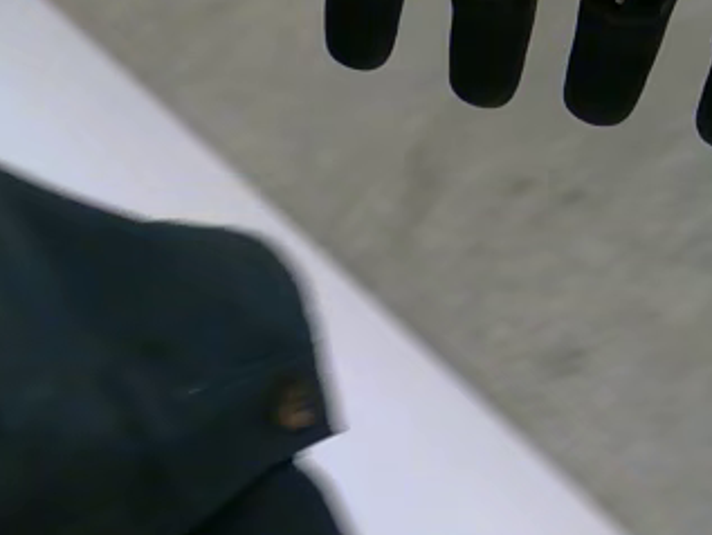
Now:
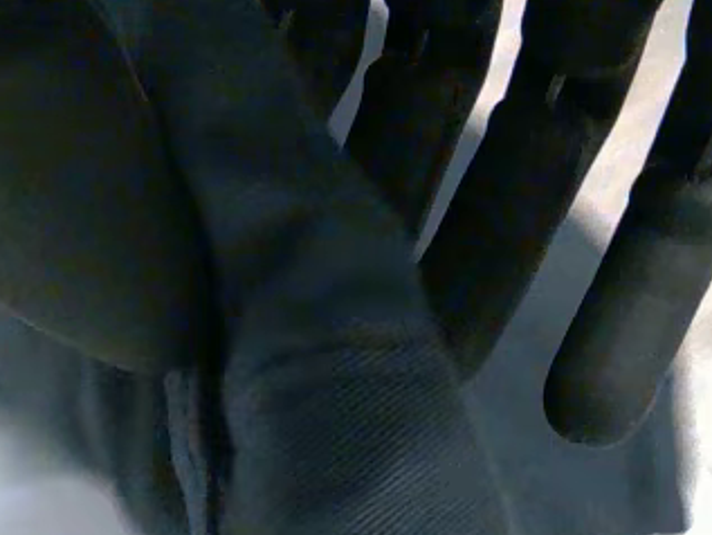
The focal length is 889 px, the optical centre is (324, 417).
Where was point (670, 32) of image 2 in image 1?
[460, 131]
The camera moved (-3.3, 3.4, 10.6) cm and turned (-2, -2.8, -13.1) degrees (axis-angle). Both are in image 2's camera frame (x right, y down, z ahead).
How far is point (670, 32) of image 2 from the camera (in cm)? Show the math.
Match in image 1: (460, 131)
Lens distortion: small
Corrected for the turn = (460, 131) rotated by (2, 2.8, 13.1) degrees = (573, 138)
Parallax in y = 138 - 32 = 106 px
Pixels from centre = 138 - 417 = -279 px
Depth = (focal length * move down - pixels from centre * move ahead) / parallax = (889 * 3.4 - (-279) * 10.6) / 106 = (3022.6 - (-2957.4)) / 106 = 5980 / 106 = 56.4 cm
